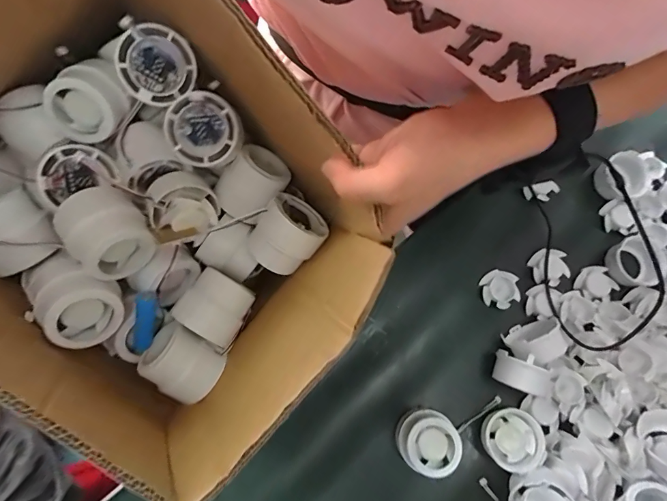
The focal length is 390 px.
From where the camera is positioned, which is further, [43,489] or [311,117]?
[43,489]

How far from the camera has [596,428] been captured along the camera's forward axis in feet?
1.210

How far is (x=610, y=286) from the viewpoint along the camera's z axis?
1.398 ft

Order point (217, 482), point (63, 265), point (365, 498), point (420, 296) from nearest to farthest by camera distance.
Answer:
point (217, 482), point (63, 265), point (365, 498), point (420, 296)

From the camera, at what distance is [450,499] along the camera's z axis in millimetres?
387

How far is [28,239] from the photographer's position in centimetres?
28.8

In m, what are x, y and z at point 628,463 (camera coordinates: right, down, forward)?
(0.272, 0.197, 0.363)

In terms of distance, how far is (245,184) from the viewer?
32.7 cm

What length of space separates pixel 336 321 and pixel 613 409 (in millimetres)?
294

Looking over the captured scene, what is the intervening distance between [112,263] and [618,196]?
0.518 metres

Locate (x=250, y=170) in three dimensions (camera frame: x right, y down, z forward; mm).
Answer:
(-68, -66, 325)

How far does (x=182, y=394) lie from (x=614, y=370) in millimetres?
396

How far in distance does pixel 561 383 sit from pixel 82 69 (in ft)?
1.638

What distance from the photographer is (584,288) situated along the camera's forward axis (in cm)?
42.7

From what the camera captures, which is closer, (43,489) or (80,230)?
(80,230)

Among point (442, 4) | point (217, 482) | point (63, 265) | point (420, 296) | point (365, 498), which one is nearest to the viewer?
point (442, 4)

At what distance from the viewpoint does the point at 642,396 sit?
386 millimetres

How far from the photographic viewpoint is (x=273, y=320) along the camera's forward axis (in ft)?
1.053

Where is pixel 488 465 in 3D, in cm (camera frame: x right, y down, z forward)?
(15.3, 21.2, 38.8)

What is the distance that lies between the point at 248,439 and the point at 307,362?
60mm

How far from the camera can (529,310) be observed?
42.3cm

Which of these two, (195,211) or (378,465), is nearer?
(195,211)

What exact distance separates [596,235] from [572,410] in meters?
0.200
